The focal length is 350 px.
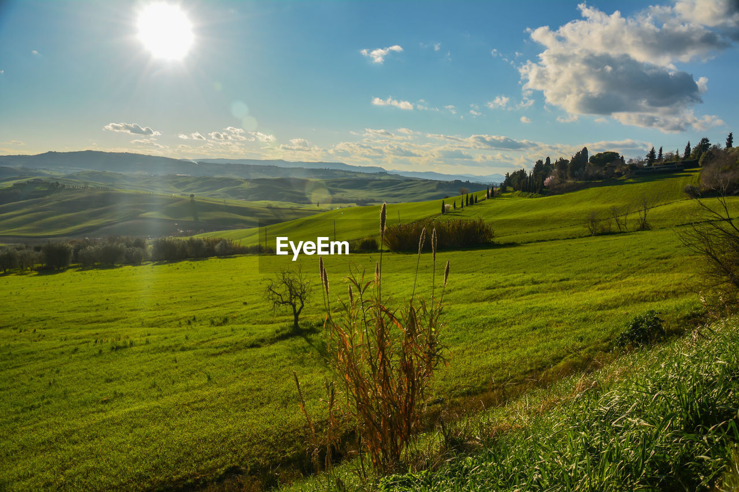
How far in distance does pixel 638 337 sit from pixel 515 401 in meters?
7.56

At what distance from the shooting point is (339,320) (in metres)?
24.9

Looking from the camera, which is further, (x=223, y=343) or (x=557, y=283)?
(x=557, y=283)

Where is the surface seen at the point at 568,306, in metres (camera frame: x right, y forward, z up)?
(11.85, 20.83, -3.60)

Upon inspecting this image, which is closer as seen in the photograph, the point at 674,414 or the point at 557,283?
the point at 674,414

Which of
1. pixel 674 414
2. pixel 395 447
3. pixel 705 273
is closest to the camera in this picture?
pixel 674 414

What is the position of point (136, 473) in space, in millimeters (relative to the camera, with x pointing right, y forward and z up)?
(-7434, 11188, -7277)

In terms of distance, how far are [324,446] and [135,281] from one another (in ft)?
170

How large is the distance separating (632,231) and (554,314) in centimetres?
4199

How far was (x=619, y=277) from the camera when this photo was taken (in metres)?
26.7

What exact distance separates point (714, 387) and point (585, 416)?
1.28m

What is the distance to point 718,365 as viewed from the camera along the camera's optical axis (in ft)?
11.9

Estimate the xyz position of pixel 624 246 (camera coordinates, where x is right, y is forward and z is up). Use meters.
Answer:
(27.22, 37.44, -0.06)

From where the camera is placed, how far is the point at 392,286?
34.5 meters

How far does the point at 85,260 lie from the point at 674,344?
96.0 m

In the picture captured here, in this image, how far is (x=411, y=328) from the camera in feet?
17.0

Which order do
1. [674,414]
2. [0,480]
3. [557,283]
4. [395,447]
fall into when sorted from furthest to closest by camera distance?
[557,283]
[0,480]
[395,447]
[674,414]

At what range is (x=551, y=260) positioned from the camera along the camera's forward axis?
37750 mm

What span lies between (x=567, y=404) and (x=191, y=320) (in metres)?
29.9

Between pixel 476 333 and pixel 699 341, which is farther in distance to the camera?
pixel 476 333

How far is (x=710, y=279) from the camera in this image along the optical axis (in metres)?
16.8

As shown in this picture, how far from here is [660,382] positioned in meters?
3.88

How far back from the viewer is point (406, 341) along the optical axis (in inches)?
198
